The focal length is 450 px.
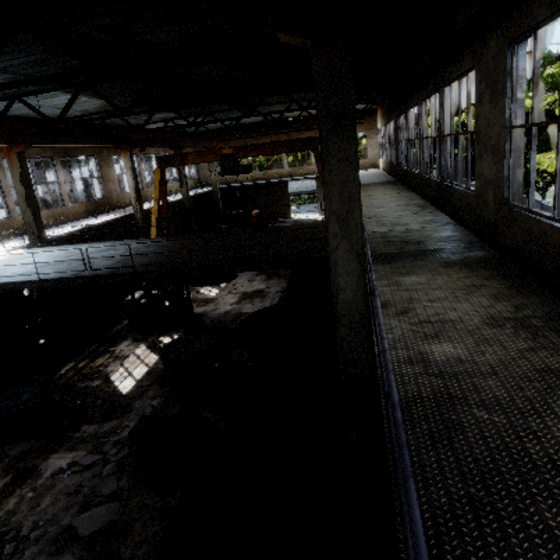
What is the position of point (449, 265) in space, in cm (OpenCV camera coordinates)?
(304, -26, 800)

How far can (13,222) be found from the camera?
67.1 ft

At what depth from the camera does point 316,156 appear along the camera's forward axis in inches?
938

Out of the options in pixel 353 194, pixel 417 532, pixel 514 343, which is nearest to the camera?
pixel 417 532

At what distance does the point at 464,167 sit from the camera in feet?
104

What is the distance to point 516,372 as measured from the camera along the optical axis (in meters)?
4.23

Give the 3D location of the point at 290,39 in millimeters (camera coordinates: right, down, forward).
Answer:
(129, -2912, 5421)

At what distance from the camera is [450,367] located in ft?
14.7

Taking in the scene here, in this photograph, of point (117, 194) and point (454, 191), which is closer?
point (454, 191)

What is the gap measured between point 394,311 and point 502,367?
1913 millimetres

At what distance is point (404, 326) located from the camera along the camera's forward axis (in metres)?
5.59

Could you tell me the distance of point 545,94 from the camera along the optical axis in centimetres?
2601

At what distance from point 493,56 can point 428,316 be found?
5324 mm

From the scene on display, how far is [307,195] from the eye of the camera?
6733cm

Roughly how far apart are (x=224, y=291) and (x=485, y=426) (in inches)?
773

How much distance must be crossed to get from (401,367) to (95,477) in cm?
817

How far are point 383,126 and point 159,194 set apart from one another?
62.8 feet

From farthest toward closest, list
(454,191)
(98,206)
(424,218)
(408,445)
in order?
(98,206) → (424,218) → (454,191) → (408,445)

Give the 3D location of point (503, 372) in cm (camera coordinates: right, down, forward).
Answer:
(214, 89, 426)

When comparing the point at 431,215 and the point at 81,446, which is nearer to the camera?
the point at 81,446

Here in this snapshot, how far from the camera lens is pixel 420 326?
18.1ft

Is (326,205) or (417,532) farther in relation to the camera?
(326,205)

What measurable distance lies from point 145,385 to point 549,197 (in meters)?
42.8
